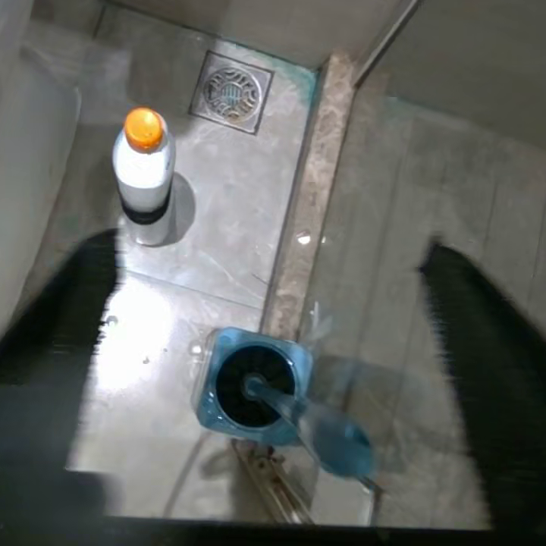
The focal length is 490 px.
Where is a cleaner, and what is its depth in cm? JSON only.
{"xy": [144, 150], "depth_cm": 41.1}
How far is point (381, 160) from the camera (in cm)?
68.8
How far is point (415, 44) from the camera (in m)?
0.560
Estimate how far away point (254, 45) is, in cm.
69.2
